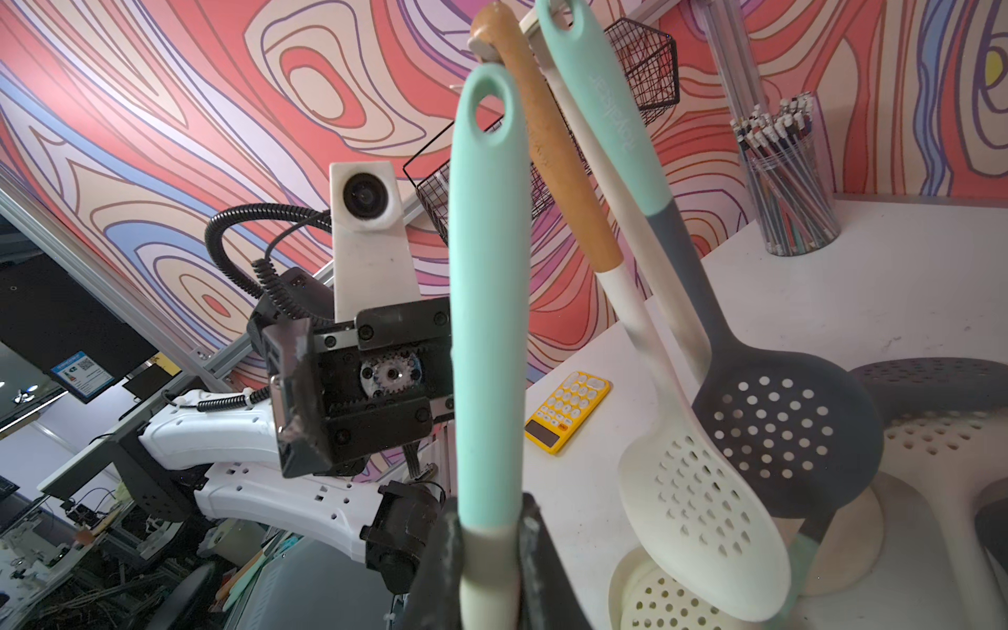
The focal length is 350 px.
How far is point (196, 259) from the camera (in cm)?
56.9
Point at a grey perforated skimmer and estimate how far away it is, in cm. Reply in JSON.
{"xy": [786, 431], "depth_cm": 23.5}
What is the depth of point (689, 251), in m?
0.18
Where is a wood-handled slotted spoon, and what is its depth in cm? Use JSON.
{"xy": [704, 518], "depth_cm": 24.0}
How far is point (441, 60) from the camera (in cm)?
53.5
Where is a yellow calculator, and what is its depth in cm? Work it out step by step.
Position in the image: (568, 408)
Endpoints: (537, 443), (594, 375)
Size in the image = √((594 − 537)² + (443 − 375)²) = 89 px
Physical size ≈ 13.7 cm
Distance = focal length × physical size / size in the image = 350 × 13.7 / 89 = 53.9 cm
